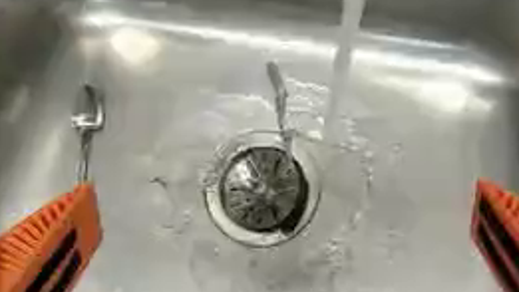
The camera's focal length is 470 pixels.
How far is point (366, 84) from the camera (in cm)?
48.8
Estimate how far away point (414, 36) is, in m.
0.47
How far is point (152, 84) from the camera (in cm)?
49.2
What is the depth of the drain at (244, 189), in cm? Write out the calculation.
True span: about 10.9 cm
Edge pixels: (205, 189), (317, 189)
Apparent span = 317 - 205 = 112 px
Distance = focal length * true span / apparent span = 470 * 10.9 / 112 = 45.7 cm
